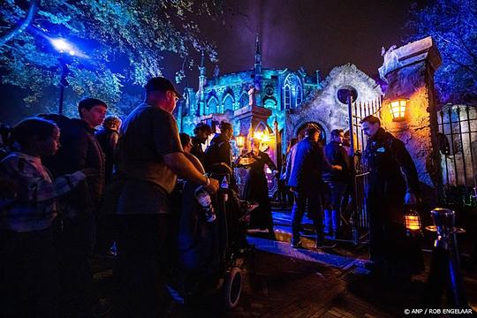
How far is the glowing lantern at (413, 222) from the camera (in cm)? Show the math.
Endpoints: (412, 210), (412, 232)
True size: about 28.4 cm
Apparent size = 232 - 210 = 22 px
Focal length: about 230 px
Distance from the camera = focal length * true size / apparent size = 230 * 28.4 / 22 = 296.9 cm
